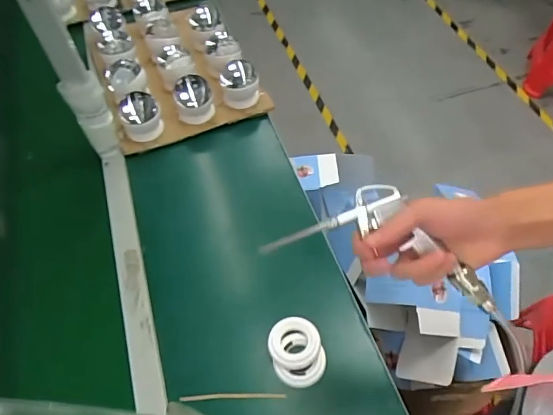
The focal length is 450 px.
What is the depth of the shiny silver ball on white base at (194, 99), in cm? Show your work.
Endpoints: (194, 74), (194, 125)
Actual size ≈ 10.0 cm
Size in pixels = 125 - 74 = 51 px
Distance = focal length × actual size / size in pixels = 450 × 10.0 / 51 = 88.2 cm
